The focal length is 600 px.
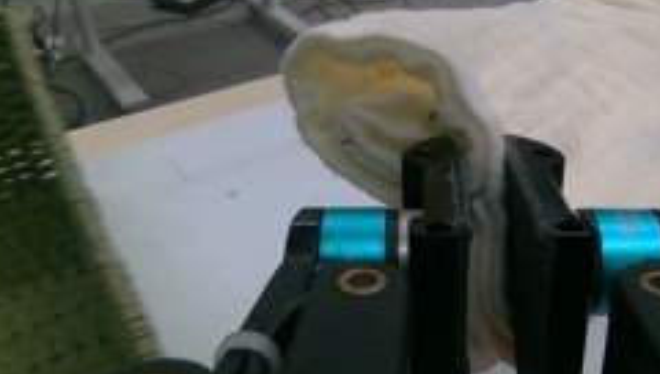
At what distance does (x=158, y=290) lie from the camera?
342 millimetres

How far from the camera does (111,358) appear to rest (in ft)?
1.008

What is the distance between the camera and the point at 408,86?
11.5 cm

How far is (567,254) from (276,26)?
6.814 feet

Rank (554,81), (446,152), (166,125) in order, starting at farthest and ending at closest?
(166,125) > (554,81) > (446,152)

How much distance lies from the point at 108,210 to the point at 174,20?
1.965 m

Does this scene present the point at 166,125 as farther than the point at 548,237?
Yes

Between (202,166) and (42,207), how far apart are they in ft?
0.318

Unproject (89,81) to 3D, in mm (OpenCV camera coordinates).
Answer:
(-708, -320, 1892)

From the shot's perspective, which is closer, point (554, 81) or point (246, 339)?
point (246, 339)

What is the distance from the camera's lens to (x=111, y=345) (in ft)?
1.024

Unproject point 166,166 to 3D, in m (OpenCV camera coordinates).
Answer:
(-0.110, -0.015, 0.430)

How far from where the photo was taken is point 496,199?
9.6 cm

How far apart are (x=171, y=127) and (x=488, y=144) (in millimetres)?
409

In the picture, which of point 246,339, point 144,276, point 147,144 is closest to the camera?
point 246,339

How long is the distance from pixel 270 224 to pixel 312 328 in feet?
1.034

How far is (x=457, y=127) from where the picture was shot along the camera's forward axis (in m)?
0.104

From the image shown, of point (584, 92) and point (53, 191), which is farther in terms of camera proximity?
point (53, 191)

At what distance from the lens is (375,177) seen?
130mm

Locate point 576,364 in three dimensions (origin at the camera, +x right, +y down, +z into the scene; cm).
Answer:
(3.3, 2.4, 7.8)

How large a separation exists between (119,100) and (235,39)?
53.7 cm

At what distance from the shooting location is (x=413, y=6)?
2238 millimetres

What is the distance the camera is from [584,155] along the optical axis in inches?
6.17
